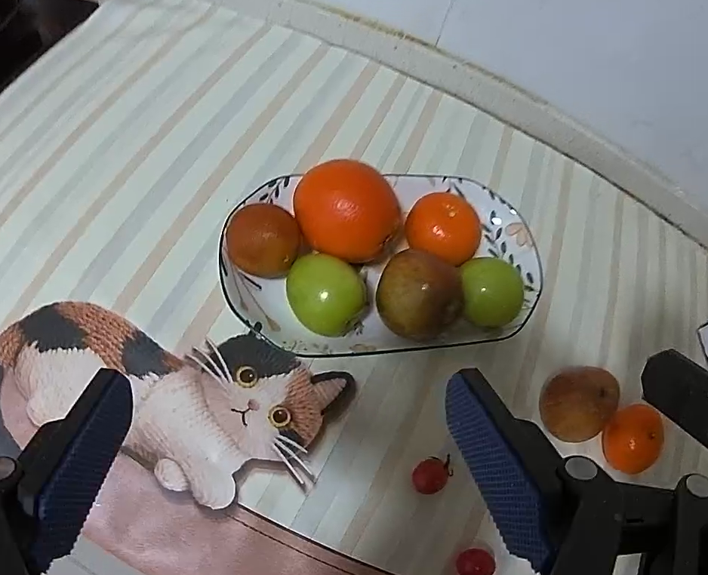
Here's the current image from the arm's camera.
Work out how far pixel x=117, y=468 is from the camera's viewpoint.
283mm
Quick one: depth of pixel x=44, y=509?
61mm
What is the distance between the camera and pixel x=238, y=502?
296mm
Depth of pixel x=104, y=505 from the viewer?
270mm
How far back from the lens is pixel x=387, y=77?
496mm
Estimate the camera's range to pixel x=641, y=206.
504mm
